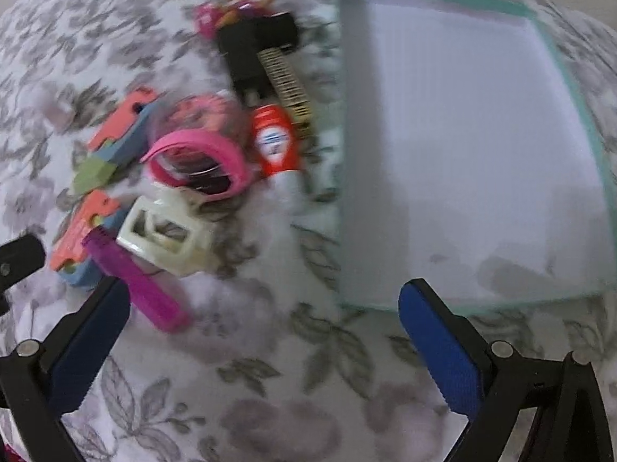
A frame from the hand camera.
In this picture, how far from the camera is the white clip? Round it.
0.17 m
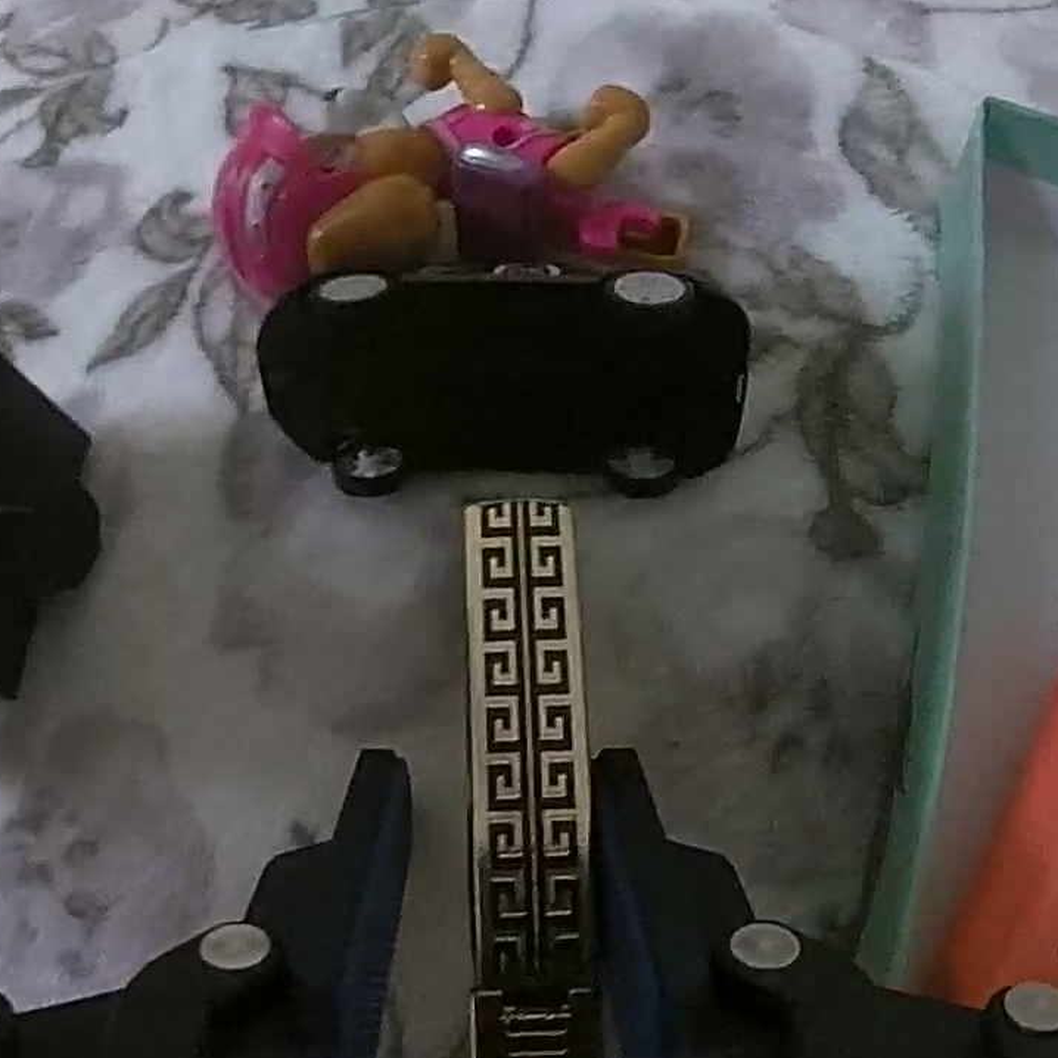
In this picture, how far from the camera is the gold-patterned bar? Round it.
0.11 m
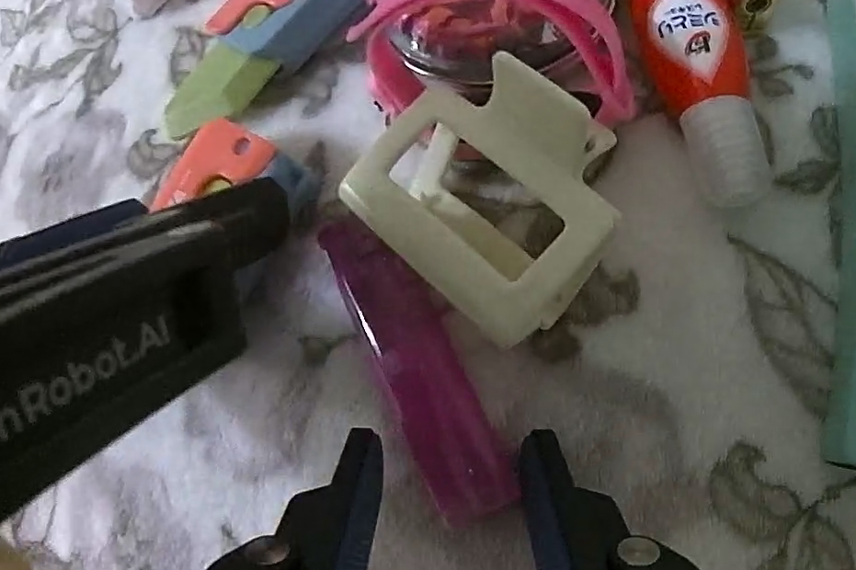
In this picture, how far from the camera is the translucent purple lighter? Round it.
0.12 m
